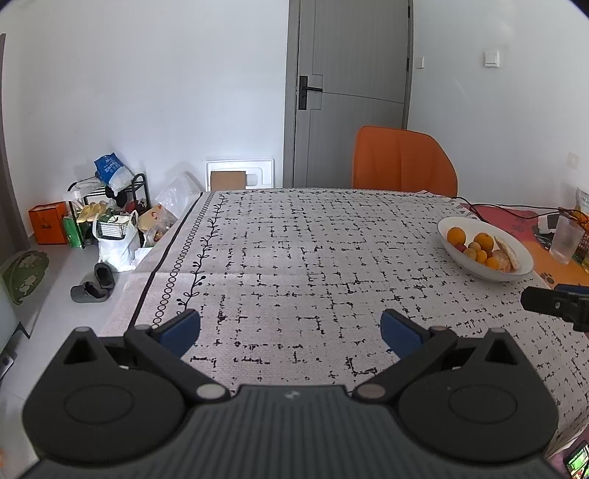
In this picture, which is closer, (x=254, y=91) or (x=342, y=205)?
(x=342, y=205)

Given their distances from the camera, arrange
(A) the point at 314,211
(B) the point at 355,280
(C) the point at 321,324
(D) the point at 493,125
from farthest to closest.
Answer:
(D) the point at 493,125 → (A) the point at 314,211 → (B) the point at 355,280 → (C) the point at 321,324

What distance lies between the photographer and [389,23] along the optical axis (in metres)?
1.366

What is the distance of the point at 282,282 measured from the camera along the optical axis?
1.190ft

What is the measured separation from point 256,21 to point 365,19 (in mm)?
748

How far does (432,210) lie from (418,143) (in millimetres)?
502

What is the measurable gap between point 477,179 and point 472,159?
0.383 ft

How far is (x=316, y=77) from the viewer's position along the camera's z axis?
5.132ft

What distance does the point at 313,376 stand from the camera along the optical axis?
23.7 centimetres

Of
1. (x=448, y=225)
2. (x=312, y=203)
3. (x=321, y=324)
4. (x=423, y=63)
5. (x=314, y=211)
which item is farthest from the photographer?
(x=423, y=63)

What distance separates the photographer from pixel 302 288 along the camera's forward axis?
354mm

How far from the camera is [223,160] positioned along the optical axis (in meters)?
1.783

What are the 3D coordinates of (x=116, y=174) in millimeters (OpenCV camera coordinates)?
(-1205, -491, 1550)

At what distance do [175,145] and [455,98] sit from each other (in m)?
1.821

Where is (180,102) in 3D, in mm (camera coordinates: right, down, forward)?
(-757, -972, 1552)

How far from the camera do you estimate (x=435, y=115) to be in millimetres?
1406

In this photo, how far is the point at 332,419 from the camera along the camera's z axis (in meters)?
0.050

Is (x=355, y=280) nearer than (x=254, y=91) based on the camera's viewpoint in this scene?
Yes

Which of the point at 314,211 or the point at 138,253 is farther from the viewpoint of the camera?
the point at 138,253

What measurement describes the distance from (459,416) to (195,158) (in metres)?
1.977

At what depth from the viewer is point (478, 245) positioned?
416 millimetres

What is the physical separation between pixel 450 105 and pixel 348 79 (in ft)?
2.336

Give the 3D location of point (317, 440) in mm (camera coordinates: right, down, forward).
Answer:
(5, 38, 44)
